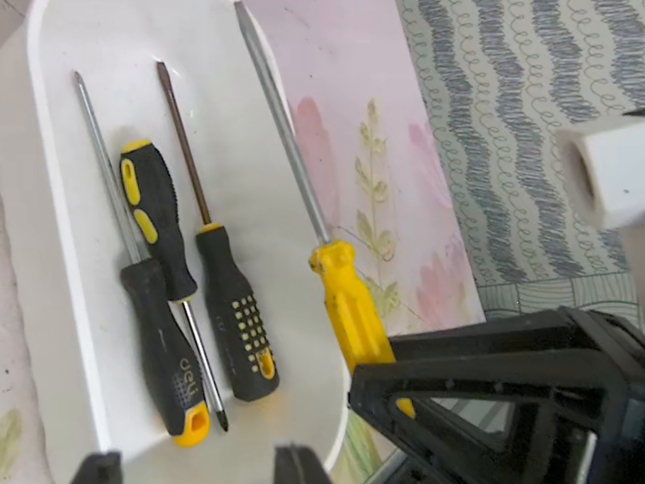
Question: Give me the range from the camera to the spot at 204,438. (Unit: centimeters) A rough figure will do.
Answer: Its depth is about 32 centimeters.

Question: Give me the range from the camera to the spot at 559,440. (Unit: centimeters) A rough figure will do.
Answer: The depth is 23 centimeters.

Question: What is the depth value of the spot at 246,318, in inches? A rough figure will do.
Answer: Approximately 14 inches.

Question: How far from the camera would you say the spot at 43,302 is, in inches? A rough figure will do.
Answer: I'd estimate 9 inches.

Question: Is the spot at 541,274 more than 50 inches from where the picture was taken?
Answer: No

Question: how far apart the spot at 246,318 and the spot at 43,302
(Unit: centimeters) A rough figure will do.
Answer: Roughly 13 centimeters.

